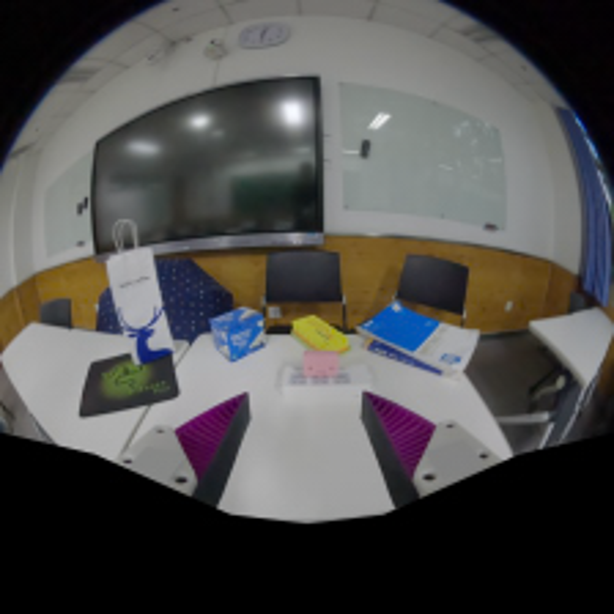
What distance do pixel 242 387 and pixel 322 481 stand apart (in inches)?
10.31

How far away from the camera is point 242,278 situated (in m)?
1.630

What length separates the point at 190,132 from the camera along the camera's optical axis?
43.03 inches

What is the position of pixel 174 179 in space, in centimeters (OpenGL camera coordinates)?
(-87.8, 83.3, -123.1)

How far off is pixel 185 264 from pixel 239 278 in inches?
16.57

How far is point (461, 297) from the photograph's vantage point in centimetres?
120.9

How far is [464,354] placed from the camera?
496 mm

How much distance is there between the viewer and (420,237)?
1539 millimetres

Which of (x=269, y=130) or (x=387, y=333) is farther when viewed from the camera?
(x=269, y=130)

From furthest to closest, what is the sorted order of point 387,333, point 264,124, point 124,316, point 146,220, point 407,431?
point 146,220, point 264,124, point 387,333, point 124,316, point 407,431

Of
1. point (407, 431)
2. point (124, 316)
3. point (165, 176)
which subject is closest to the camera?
point (407, 431)

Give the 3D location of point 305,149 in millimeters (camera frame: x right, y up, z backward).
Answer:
(-11, 927, -1201)

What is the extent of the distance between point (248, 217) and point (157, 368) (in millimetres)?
1125

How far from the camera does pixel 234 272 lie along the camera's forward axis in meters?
1.614

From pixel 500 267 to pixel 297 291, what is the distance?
184.0 cm

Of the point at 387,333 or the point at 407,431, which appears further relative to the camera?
the point at 387,333

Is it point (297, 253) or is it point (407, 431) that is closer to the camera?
point (407, 431)

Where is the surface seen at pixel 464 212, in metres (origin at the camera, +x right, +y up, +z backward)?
(1.211, 0.722, -1.446)

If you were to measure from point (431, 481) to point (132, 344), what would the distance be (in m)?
0.632

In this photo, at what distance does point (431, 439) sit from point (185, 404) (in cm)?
46.4

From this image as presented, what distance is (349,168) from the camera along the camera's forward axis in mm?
1354

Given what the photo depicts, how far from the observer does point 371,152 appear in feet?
4.242

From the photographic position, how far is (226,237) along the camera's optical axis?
1417mm
